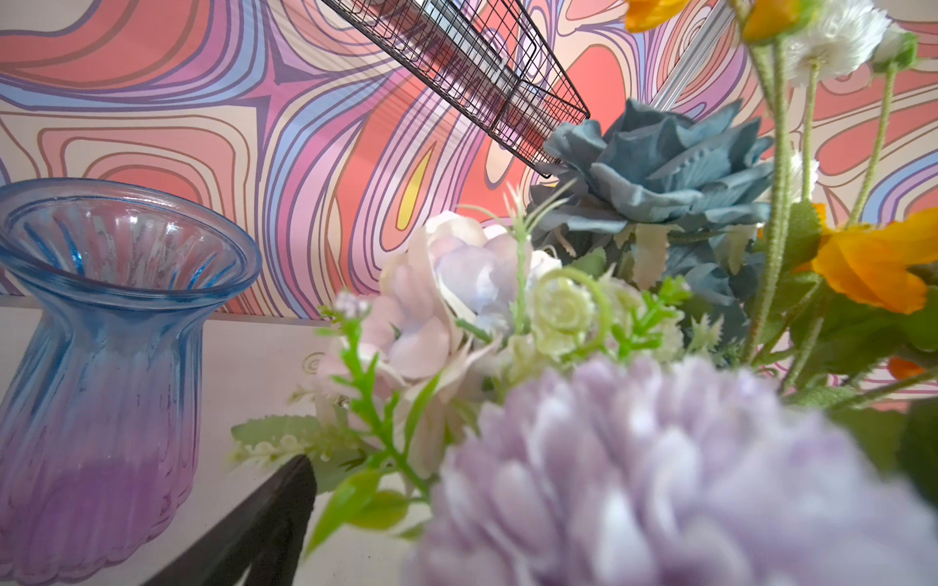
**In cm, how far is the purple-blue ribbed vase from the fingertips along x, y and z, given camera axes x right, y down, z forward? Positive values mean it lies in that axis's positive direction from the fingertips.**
(-20.1, -6.5, 9.8)

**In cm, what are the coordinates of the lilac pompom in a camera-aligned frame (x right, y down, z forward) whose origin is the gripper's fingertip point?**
(2.6, -2.5, -4.6)

